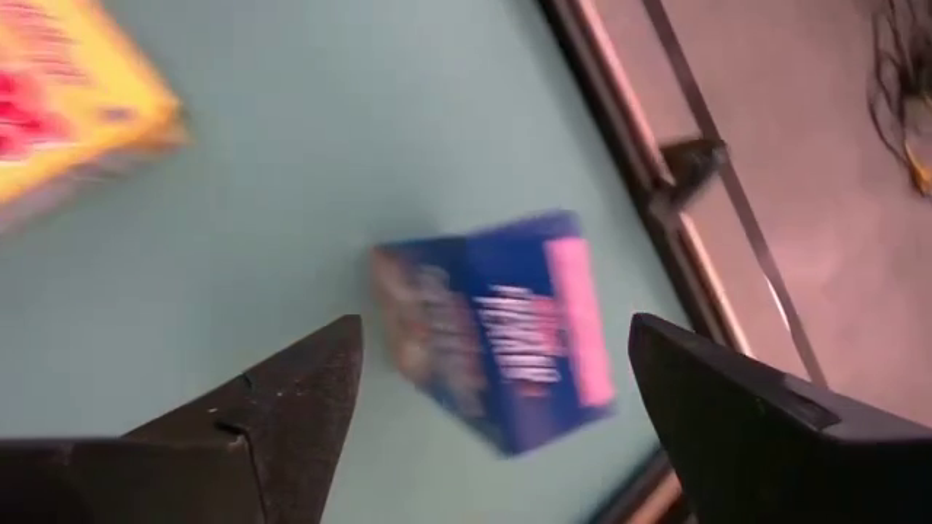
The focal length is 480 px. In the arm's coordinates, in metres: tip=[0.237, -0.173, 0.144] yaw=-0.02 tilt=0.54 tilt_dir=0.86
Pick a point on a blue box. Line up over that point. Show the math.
Blue box: pixel (503, 329)
Where the gripper would land: (397, 317)
Error right in the image ≈ 0.012 m
Error up in the image ≈ 0.000 m
Image right, in the arm's axes = (cos(yaw), sin(yaw)) = (cos(-0.02), sin(-0.02)) = (1.000, -0.020)
Image up, in the arm's axes = (-sin(yaw), cos(yaw)) = (0.020, 1.000)
Move = error right × image right + error up × image up = 0.012 × (1.000, -0.020) + 0.000 × (0.020, 1.000) = (0.012, 0.000) m
New position = tip + move = (0.237, -0.173) + (0.012, 0.000) = (0.249, -0.173) m
Distance to move = √(0.012² + 0.000²) = 0.012 m
Lined up before moving (within 0.02 m)? 0.012 < 0.02, so yes
